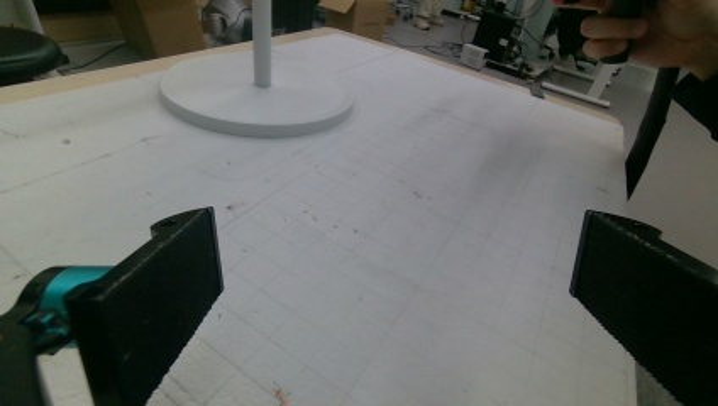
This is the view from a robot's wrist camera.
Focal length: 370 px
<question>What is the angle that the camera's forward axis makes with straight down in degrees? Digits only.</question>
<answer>53</answer>
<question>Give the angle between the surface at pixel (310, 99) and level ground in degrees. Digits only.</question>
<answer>1</answer>
